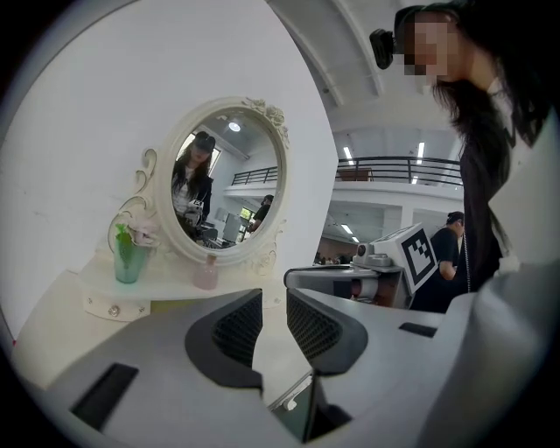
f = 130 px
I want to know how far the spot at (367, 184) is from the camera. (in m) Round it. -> 2.61 meters, roughly.
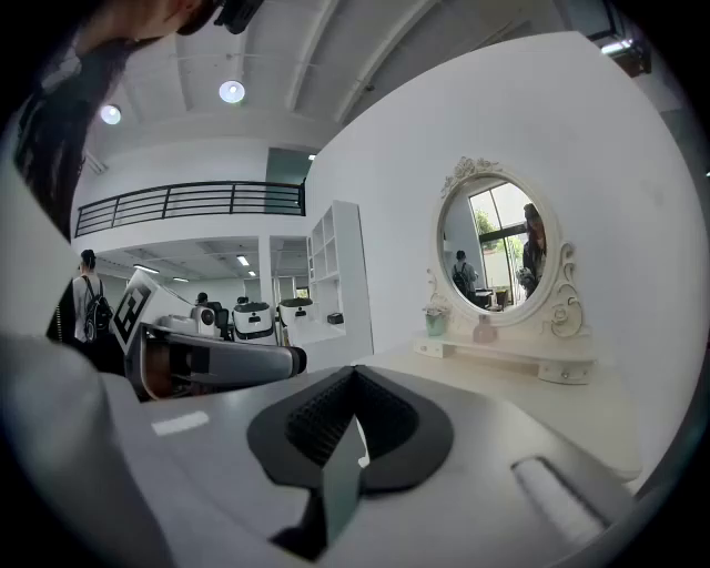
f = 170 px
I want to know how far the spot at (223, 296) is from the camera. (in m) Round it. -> 4.65 meters, roughly.
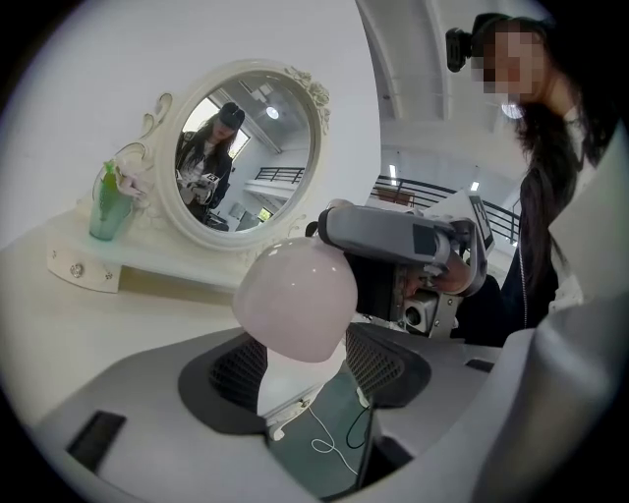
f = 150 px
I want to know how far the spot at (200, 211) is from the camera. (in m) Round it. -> 0.36 meters, roughly.
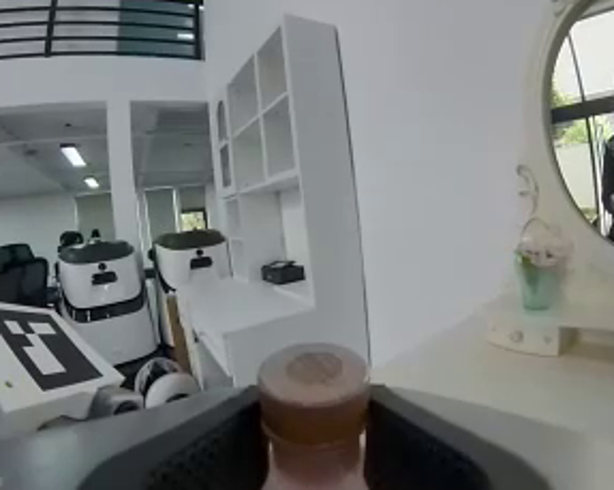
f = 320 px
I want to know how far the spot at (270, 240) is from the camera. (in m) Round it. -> 1.79 meters, roughly.
